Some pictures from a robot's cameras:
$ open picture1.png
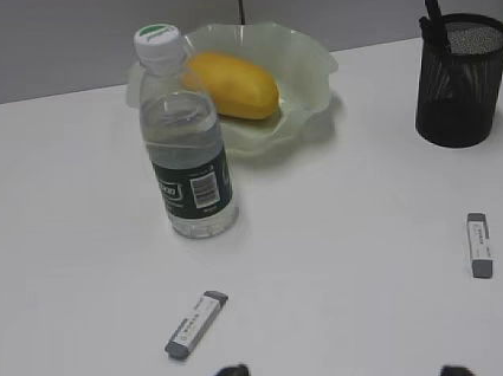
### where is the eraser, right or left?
right

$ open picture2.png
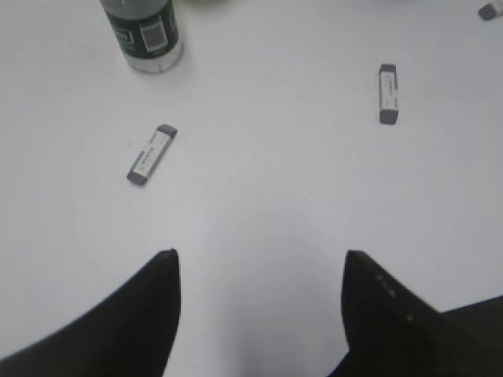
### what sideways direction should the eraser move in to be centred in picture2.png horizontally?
right

